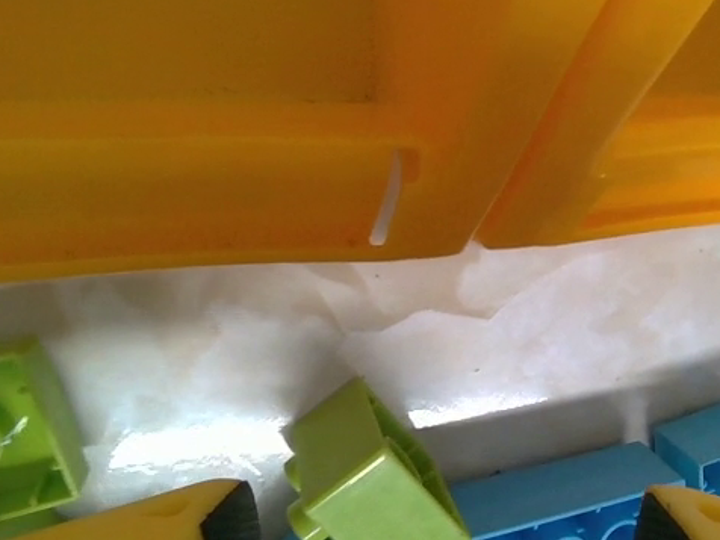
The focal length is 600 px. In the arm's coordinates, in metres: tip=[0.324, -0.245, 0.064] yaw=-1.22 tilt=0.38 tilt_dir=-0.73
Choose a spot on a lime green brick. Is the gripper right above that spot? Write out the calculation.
Lime green brick: pixel (375, 496)
Going straight down, the gripper lands at: (409, 446)
Gap right in the picture ≈ -0.008 m
Gap up in the picture ≈ -0.007 m
Picture right, in the arm's axes = (cos(yaw), sin(yaw)) = (cos(-1.22), sin(-1.22)) = (0.344, -0.939)
Picture up, in the arm's axes = (-sin(yaw), cos(yaw)) = (0.939, 0.344)
Move = gap right × picture right + gap up × picture up = -0.008 × (0.344, -0.939) + (-0.007) × (0.939, 0.344) = (-0.009, 0.005) m
Target = tip + move = (0.324, -0.245) + (-0.009, 0.005) = (0.315, -0.240) m
Distance to move = √((-0.009)² + 0.005²) = 0.010 m
Lined up (within 0.02 m)? 0.010 < 0.02, so yes
